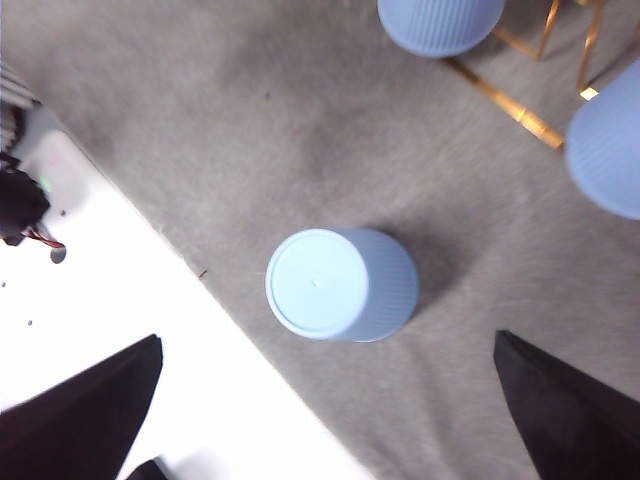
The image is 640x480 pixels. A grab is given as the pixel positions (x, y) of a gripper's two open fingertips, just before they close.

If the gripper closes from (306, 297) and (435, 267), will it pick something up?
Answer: No

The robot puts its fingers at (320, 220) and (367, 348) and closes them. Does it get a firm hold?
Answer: Yes

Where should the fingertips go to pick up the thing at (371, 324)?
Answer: [[340, 354], [348, 218]]

